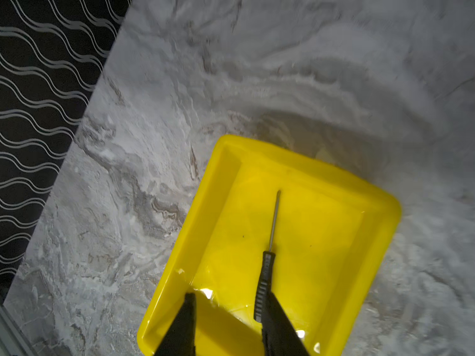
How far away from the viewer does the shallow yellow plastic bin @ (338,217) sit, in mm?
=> 252 millimeters
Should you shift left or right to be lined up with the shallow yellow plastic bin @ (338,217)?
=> Right
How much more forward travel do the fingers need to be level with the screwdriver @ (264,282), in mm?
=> 121 millimeters
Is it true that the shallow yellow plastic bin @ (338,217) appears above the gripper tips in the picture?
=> Yes
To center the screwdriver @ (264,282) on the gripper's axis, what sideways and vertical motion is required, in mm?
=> Right 37 millimeters, down 125 millimeters
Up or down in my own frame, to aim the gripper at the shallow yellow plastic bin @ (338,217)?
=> Down
